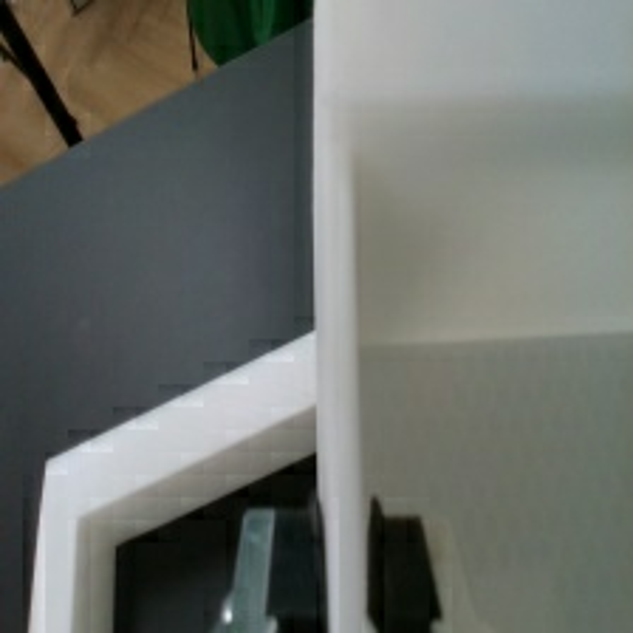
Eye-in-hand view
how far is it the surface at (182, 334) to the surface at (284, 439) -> 82 millimetres.
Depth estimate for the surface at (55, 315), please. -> 278 millimetres.
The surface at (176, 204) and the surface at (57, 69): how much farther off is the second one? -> 1442 millimetres.
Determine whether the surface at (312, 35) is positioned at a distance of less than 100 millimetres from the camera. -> No.
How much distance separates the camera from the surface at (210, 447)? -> 201 millimetres.
